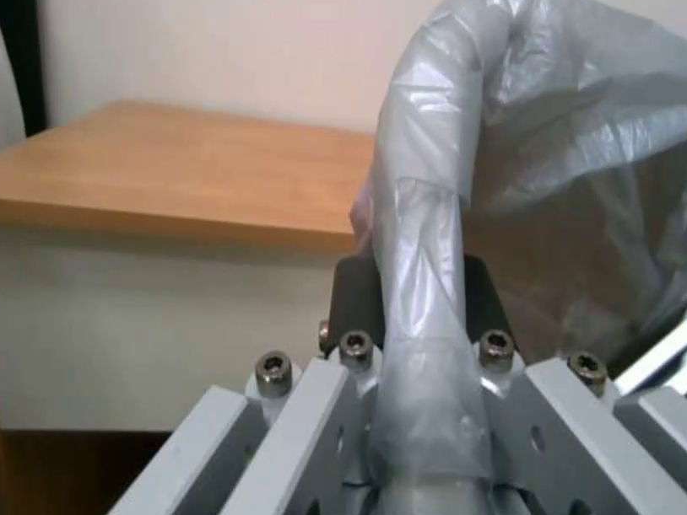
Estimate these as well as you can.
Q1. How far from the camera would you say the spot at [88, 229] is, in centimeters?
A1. Roughly 31.1 centimeters from the viewpoint.

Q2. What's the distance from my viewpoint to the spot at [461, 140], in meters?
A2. Somewhere near 0.111 meters.

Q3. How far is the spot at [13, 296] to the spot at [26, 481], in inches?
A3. My estimate is 6.6 inches.

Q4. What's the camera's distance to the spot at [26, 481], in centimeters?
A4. Approximately 40.7 centimeters.

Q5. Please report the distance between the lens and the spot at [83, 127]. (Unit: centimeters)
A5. About 46.7 centimeters from the camera.

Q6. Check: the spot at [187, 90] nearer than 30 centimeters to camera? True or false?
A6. False.

